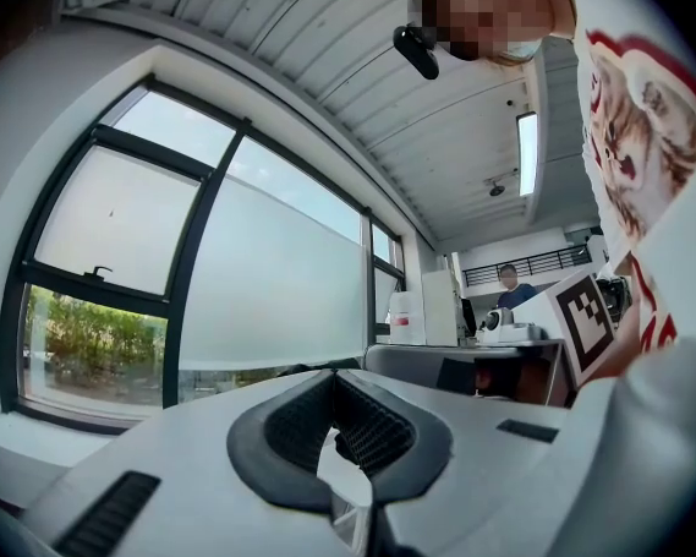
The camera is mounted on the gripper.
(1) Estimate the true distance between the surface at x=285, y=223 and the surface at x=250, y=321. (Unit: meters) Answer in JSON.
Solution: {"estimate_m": 0.843}
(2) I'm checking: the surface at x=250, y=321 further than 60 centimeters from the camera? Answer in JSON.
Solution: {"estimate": true}
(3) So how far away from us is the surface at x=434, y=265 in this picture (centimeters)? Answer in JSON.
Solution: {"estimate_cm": 381.7}
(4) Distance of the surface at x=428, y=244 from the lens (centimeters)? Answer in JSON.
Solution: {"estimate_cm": 374.5}
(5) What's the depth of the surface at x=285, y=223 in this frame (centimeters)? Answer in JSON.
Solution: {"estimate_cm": 145.7}
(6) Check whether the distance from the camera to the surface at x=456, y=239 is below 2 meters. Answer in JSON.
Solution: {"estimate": false}
